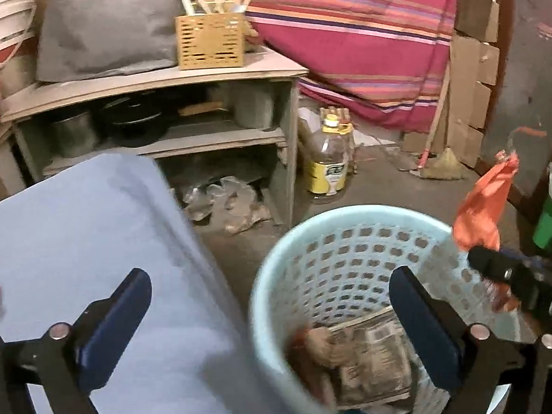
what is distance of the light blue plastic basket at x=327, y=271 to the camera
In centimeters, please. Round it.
Estimated at 33 cm.
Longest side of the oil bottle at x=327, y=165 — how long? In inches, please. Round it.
It's 13 in long.
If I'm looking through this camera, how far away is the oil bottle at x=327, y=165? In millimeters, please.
1002 mm from the camera.
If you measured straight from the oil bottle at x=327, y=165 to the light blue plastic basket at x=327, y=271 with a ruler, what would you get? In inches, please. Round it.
roughly 28 in
